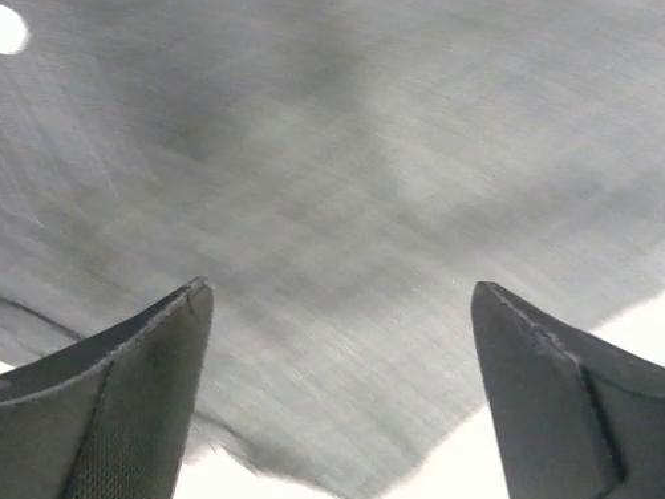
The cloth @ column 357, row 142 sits 181 mm from the camera.
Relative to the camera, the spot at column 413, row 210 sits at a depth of 199 mm.
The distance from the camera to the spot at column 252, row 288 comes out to 202 mm.
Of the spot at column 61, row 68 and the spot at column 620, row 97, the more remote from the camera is the spot at column 620, row 97.
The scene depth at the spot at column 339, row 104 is 173 mm.
